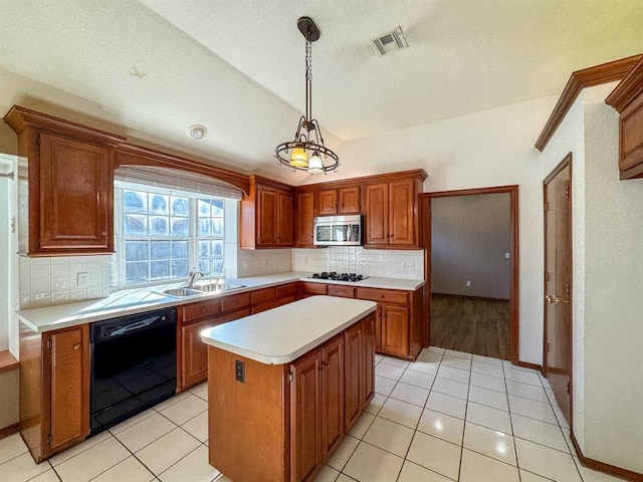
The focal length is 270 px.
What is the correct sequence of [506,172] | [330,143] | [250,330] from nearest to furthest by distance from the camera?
1. [250,330]
2. [506,172]
3. [330,143]

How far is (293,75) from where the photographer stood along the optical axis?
2486 mm

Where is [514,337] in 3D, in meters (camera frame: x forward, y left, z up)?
(3.11, -2.20, -1.10)

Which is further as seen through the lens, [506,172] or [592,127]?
[506,172]

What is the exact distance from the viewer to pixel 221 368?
1560 mm

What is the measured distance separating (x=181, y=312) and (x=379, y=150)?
10.7ft

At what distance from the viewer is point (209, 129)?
291cm

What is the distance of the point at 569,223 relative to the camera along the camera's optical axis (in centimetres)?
203

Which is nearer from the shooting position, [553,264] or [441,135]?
[553,264]

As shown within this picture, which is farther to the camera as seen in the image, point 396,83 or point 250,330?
point 396,83

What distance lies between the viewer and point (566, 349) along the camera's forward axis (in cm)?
212

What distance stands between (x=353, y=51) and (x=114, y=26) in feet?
5.49

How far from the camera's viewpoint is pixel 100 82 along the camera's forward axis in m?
2.08

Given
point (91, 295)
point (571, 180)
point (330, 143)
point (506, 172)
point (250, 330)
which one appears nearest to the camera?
point (250, 330)

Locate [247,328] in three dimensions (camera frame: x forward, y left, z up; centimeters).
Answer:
(169, 46, -55)

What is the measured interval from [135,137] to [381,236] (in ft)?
9.70

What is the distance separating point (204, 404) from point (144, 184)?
7.08ft

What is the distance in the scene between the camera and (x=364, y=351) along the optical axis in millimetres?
2121

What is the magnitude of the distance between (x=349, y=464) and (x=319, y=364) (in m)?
0.77

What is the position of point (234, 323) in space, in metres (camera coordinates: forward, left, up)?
(1.80, 0.58, -0.55)

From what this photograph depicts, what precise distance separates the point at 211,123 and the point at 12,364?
2560 millimetres

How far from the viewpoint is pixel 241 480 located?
4.96 feet

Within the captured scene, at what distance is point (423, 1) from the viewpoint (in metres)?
1.73
